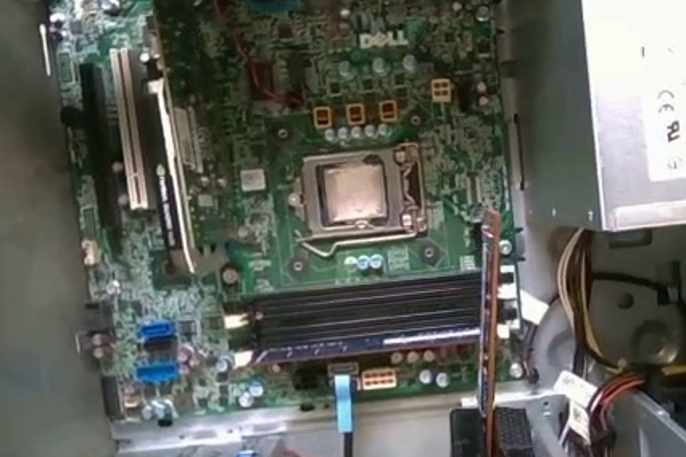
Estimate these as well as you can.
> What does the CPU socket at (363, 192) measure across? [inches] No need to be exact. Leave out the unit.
2
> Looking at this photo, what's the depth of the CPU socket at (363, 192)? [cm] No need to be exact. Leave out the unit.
36
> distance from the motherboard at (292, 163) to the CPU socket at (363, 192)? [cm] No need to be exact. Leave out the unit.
4
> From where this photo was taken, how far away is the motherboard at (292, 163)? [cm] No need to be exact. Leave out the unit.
36
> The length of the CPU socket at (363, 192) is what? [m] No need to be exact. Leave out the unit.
0.07
